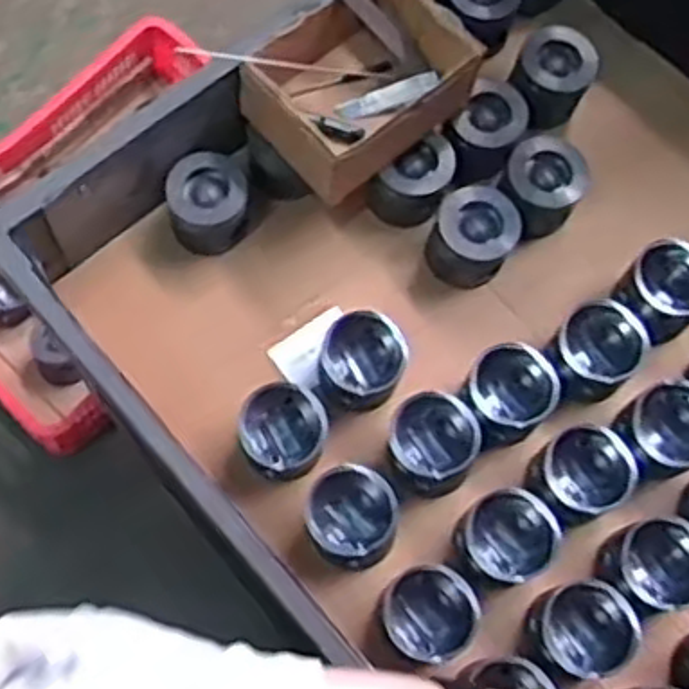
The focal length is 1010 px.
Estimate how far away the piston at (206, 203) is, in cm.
105.8
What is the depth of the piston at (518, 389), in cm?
101.7
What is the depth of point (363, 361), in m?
0.989
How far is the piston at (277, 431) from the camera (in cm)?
101.7
